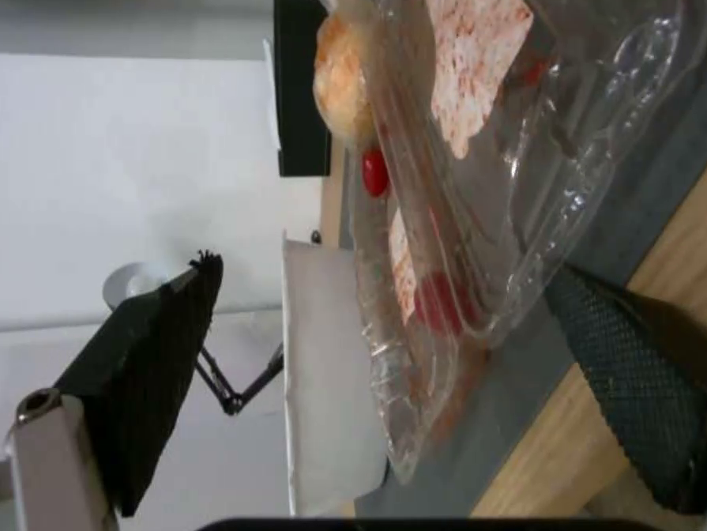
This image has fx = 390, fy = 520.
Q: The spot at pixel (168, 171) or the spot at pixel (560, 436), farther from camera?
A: the spot at pixel (168, 171)
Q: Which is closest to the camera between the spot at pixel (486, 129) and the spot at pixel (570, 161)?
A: the spot at pixel (570, 161)
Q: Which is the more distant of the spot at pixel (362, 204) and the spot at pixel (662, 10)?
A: the spot at pixel (362, 204)
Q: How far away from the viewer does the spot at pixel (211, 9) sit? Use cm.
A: approx. 82.7cm
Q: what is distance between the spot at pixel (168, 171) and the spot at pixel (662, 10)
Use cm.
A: approx. 87.7cm
